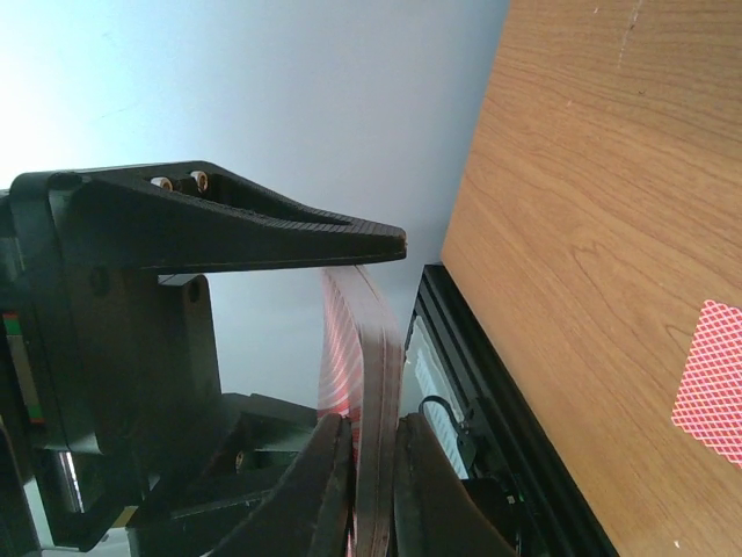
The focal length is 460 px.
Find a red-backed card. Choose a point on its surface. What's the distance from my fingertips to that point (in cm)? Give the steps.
Where the fingertips would meet: at (376, 438), depth ≈ 9.5 cm
Red-backed card: at (707, 412), depth ≈ 20.1 cm
Ahead = object depth - fingertip depth = 20.1 - 9.5 = 10.6 cm
Right of the fingertips ≈ 14.9 cm
Down from the fingertips ≈ 2.6 cm
Distance = √(ahead² + right² + down²) = √(10.6² + 14.9² + 2.6²) = 18.5 cm
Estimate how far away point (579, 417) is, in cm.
28.3
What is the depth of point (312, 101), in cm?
45.4
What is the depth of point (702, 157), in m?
0.208
